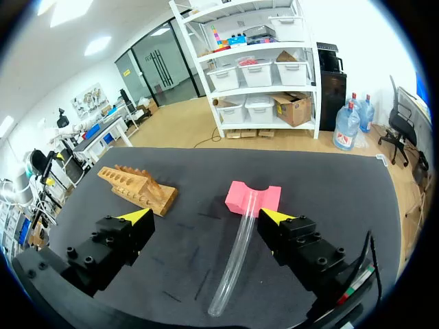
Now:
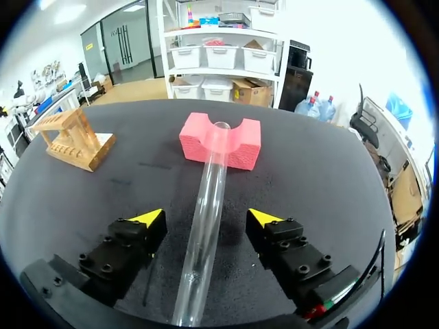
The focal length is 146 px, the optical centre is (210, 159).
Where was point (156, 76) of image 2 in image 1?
[199, 95]
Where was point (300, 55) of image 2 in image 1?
[330, 57]
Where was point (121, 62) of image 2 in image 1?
[162, 85]
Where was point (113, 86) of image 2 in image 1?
[159, 108]
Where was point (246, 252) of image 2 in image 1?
[260, 274]
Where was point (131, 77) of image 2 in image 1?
[175, 98]
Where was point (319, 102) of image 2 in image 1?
[358, 104]
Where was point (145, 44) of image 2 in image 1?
[181, 64]
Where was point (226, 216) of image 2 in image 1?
[252, 252]
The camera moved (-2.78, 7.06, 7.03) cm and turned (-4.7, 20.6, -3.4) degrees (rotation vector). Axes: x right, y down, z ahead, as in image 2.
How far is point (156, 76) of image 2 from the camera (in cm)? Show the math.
Same point in image 1: (199, 95)
Lens distortion: too large to triangulate
Depth by eye ≈ 291.4 cm
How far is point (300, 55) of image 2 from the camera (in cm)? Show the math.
Same point in image 1: (330, 57)
Lens distortion: too large to triangulate
Depth by eye ≈ 102.4 cm
